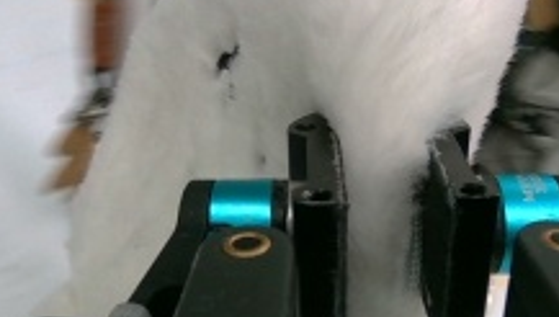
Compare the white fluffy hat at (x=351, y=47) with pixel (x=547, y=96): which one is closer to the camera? That's the white fluffy hat at (x=351, y=47).
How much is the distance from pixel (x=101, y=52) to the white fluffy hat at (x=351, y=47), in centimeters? Estimated: 18.2 centimeters.
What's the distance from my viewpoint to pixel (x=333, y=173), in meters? Roughly 0.094 meters from the viewpoint.
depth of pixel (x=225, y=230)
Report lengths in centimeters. The camera is 8.0 centimeters from pixel (x=225, y=230).
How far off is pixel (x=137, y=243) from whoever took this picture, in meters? It's roughly 0.173 meters from the lens.
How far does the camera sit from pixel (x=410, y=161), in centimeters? The camera is 10.5 centimeters from pixel (x=410, y=161).
